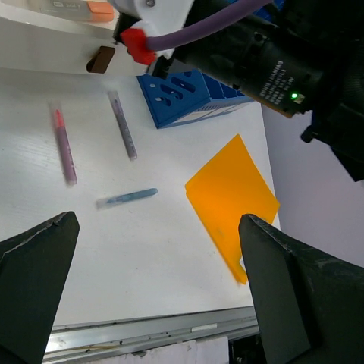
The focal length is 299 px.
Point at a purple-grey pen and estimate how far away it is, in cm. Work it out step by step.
Pixel: (123, 126)
Endpoints: (111, 91), (134, 159)
Size in pixels = sqrt((134 - 111)^2 + (159 - 91)^2) = 72 px
Physical size: about 12.2 cm
Distance = focal length * physical size / size in pixels = 299 * 12.2 / 72 = 50.7 cm
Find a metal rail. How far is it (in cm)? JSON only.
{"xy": [158, 330], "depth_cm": 45.7}
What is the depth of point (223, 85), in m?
0.56
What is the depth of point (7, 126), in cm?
36.2
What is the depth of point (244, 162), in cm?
79.0
